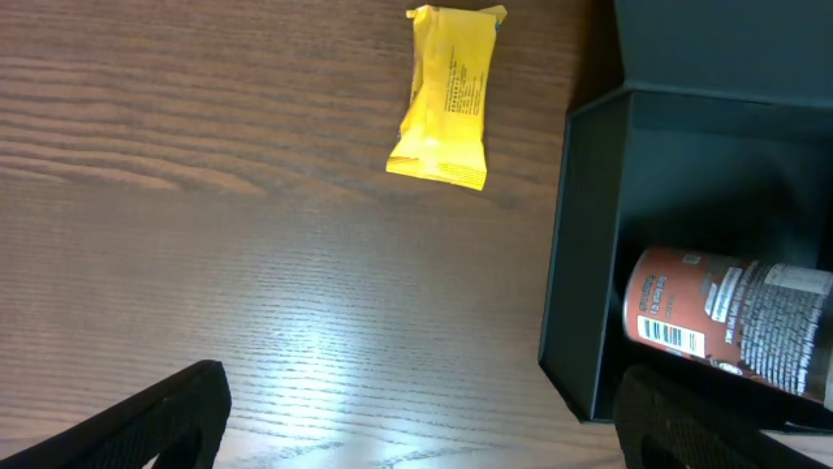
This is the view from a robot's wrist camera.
the long yellow packet lateral side relative to the gripper: right
forward distance from the gripper tips along the gripper's axis to the long yellow packet (centimetres): 20
